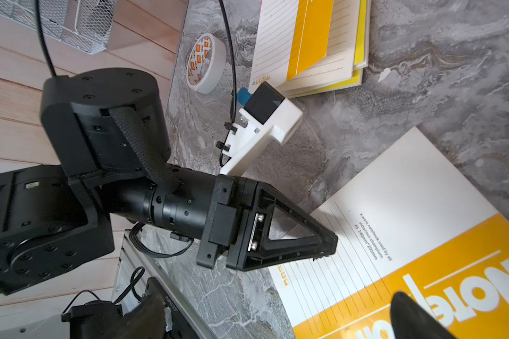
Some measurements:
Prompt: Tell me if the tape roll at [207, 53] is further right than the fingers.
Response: No

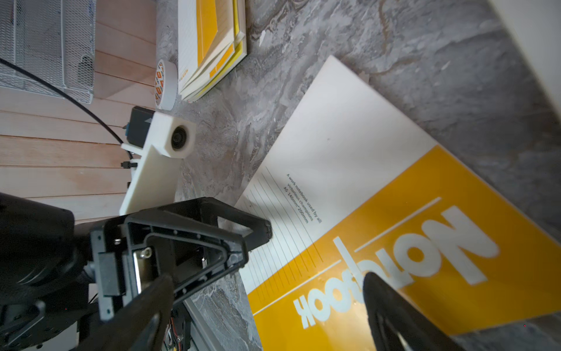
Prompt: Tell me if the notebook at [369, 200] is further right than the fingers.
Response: Yes

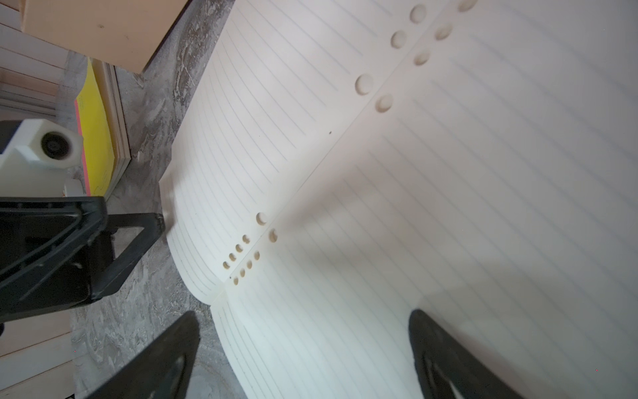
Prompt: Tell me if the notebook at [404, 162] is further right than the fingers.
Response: Yes

